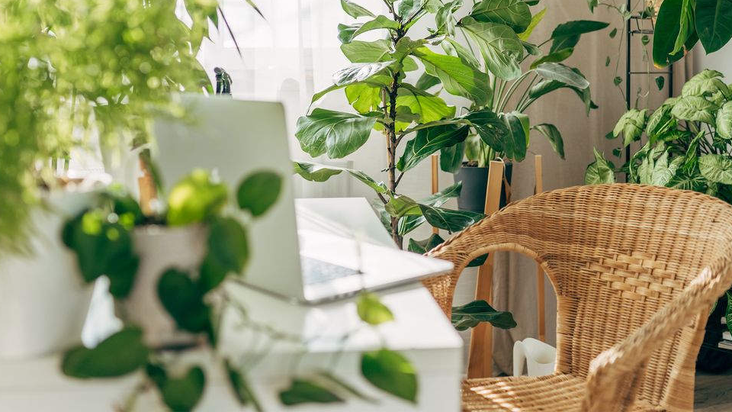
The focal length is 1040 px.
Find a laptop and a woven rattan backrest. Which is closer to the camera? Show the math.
Laptop: pixel (284, 230), depth ≈ 124.4 cm
Woven rattan backrest: pixel (618, 269), depth ≈ 213.9 cm
Comparison: 124.4 < 213.9
Answer: laptop
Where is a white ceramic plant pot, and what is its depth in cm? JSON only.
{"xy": [30, 292], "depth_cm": 106.2}
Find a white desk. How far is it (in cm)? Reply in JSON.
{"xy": [266, 374], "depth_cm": 113.3}
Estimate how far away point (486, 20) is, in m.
2.525
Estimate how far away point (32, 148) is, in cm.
101.5
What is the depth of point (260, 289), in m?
1.327
